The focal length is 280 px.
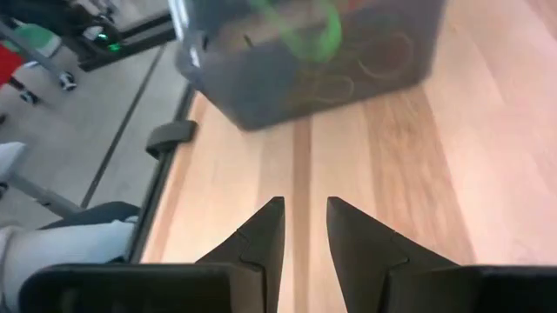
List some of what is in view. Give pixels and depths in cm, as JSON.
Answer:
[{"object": "dark grey translucent tray", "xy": [314, 52], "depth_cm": 19.7}]

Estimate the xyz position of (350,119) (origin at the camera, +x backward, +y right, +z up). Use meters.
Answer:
(-0.228, 0.057, 0.031)

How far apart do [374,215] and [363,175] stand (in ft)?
0.100

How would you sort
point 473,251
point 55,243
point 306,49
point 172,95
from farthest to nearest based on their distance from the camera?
point 172,95 → point 55,243 → point 306,49 → point 473,251

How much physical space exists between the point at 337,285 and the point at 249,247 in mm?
119

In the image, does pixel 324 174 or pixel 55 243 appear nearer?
pixel 324 174

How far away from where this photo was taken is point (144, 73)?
226.1 cm

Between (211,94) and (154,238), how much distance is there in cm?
12.9

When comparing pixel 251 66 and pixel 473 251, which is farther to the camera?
pixel 251 66

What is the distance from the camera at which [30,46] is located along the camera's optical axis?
96.94 inches

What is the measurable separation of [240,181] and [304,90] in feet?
0.295

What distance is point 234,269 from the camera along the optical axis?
3.6cm

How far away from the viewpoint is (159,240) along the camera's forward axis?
0.231 meters

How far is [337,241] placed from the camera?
0.091 metres

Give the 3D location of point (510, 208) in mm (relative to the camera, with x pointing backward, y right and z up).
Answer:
(-153, 126, -27)

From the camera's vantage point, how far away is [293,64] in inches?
8.08

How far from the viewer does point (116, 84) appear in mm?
2332

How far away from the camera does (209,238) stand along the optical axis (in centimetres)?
21.4
